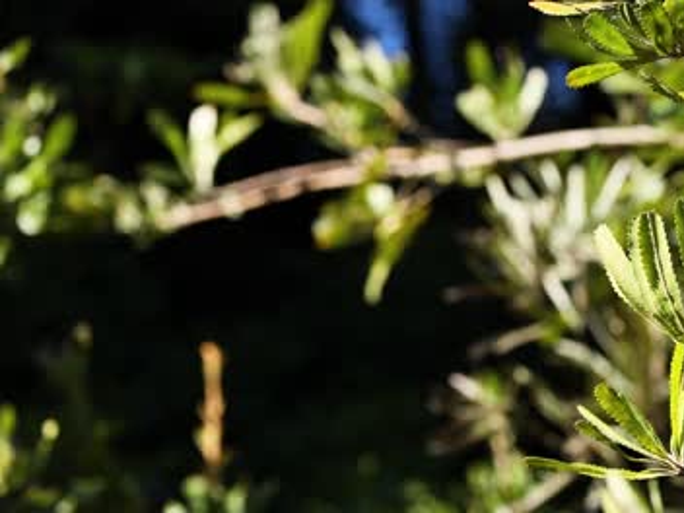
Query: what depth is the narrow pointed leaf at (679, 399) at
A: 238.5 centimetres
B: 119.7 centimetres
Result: B
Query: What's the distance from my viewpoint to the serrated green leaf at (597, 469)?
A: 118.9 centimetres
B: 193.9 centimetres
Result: A
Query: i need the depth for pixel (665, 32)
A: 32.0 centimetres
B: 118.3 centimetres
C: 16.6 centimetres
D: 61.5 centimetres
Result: B
